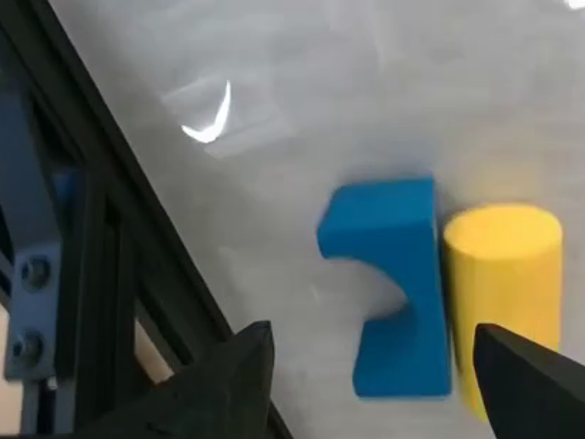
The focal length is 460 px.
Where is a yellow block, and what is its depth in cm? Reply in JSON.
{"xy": [502, 237], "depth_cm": 13.6}
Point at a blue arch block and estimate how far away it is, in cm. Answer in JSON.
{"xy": [378, 230], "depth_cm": 12.8}
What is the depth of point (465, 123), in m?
0.138
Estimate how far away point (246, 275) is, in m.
0.187
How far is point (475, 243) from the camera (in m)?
0.136
